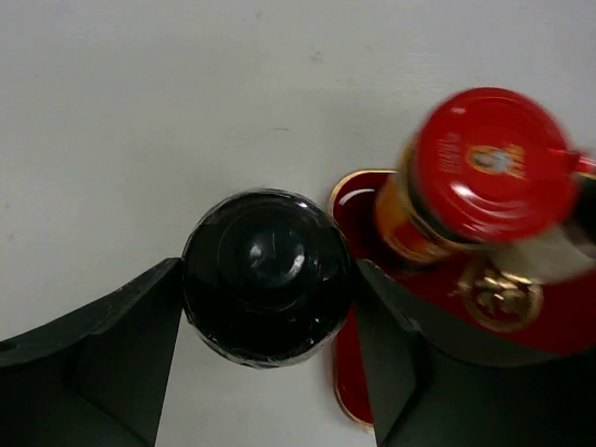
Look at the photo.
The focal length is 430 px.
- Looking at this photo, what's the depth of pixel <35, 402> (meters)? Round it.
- The camera is separated from pixel <35, 402> by 0.06 m.
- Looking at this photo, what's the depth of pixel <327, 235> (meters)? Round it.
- The camera is separated from pixel <327, 235> by 0.14 m.
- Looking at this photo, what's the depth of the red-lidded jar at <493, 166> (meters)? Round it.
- The camera is separated from the red-lidded jar at <493, 166> by 0.18 m.
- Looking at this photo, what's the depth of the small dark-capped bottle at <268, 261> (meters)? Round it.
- The camera is separated from the small dark-capped bottle at <268, 261> by 0.13 m.
